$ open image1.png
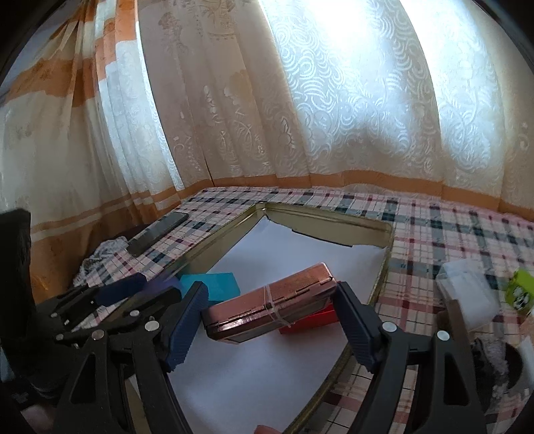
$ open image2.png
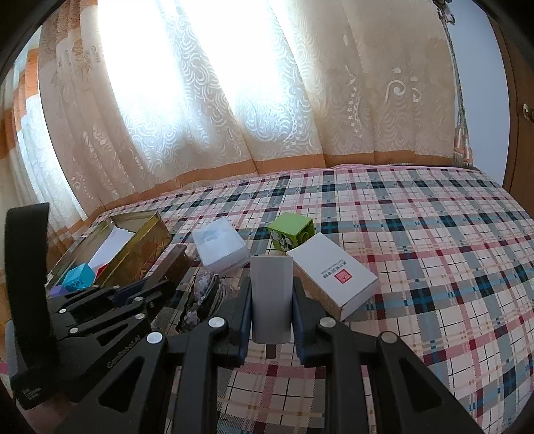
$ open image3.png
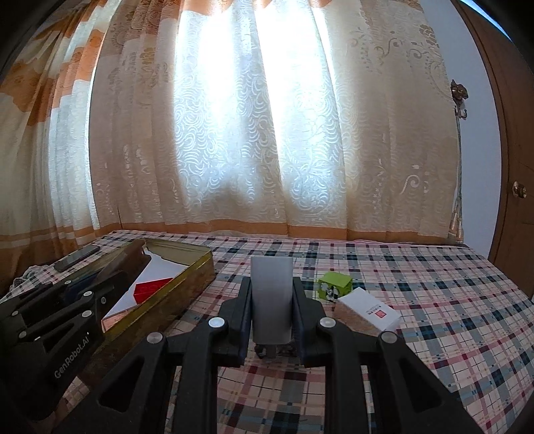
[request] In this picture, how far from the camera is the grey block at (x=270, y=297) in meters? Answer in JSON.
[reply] {"result_m": 0.099}
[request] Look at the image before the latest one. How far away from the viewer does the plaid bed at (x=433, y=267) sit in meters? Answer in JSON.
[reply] {"result_m": 0.152}
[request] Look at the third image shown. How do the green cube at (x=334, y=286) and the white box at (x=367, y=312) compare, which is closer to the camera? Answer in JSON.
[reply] {"result": "white box"}
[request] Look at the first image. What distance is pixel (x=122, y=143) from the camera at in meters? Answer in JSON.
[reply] {"result_m": 0.677}
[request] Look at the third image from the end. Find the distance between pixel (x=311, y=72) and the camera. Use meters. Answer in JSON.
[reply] {"result_m": 0.279}
